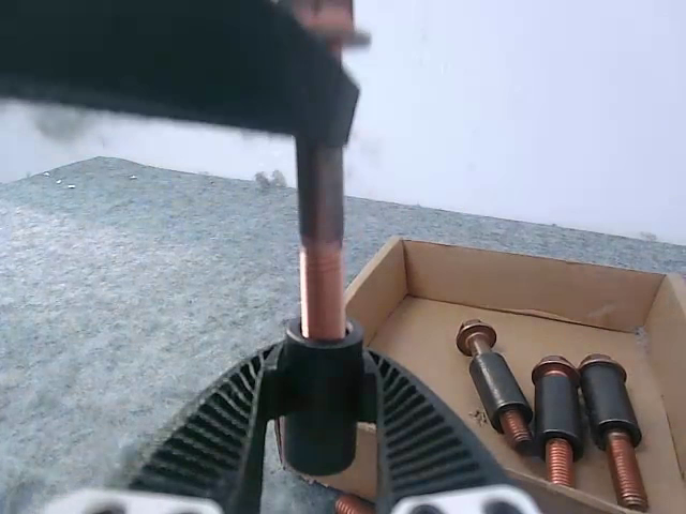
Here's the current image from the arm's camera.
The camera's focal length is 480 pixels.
<question>Tell me how far it is between the sleeve seen at 318,421 and pixel 385,179. In metres, please. Digits only.</question>
<answer>0.370</answer>
<question>Tell me the distance from the viewpoint to pixel 385,179. In metres, please. Digits only.</question>
<answer>0.464</answer>
<question>How far into the scene is pixel 491,153, counting from the camera? In metres, please. Digits only.</question>
<answer>0.410</answer>
<question>For pixel 35,237 and pixel 293,452, how much farther from the camera is the first? In metres, please. Digits only.</question>
<answer>0.292</answer>
<question>i need the depth for the sleeve seen at 318,421
In metres, please. Digits only.</question>
<answer>0.115</answer>
<question>distance camera pixel 83,383
In metres, please. Digits only.</question>
<answer>0.246</answer>
<question>Tell me the distance between the camera and pixel 583,35. In metres, please. Digits only.</question>
<answer>0.346</answer>
<question>What is the depth value of pixel 164,247? In metres, please. Digits only.</question>
<answer>0.388</answer>
